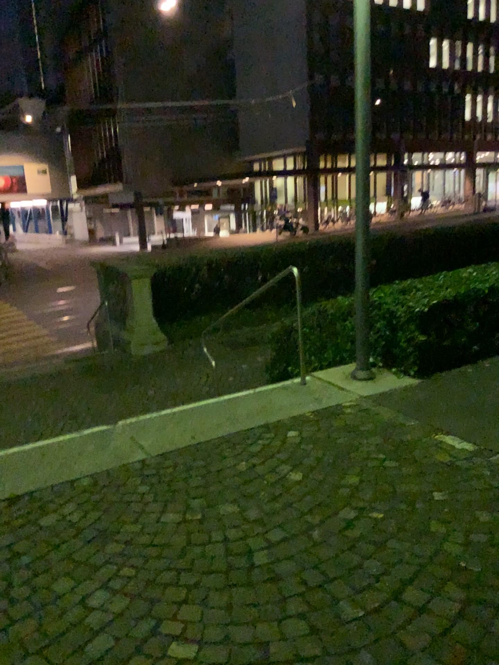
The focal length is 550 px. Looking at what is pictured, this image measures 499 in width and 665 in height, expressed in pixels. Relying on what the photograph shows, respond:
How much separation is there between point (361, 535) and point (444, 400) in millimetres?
1829

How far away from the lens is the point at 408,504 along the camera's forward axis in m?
2.63

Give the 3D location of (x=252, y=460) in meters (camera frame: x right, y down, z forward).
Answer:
(0.02, 0.78, 3.23)

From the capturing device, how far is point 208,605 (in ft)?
6.73

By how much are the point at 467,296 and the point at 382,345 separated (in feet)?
2.83

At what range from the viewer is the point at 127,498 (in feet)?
9.34

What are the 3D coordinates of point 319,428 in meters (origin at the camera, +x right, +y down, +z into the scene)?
(0.46, 0.67, 3.61)

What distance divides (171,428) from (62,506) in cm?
105

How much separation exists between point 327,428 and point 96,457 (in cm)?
146

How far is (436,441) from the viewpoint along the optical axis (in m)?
3.28

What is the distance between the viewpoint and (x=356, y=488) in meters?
2.81

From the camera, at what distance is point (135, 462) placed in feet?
10.8

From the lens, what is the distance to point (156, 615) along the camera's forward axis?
2.01 meters

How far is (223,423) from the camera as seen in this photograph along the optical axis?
12.5 ft

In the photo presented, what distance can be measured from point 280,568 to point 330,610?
0.29 m

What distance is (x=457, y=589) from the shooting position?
205cm

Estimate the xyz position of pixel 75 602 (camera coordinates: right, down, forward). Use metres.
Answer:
(-0.66, 1.06, 2.11)

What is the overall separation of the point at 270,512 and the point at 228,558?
0.39 meters
